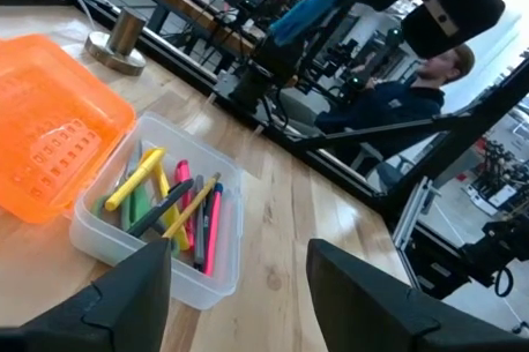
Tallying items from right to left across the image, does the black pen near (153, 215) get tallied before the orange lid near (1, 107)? yes
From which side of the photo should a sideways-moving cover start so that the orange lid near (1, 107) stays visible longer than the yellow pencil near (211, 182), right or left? right
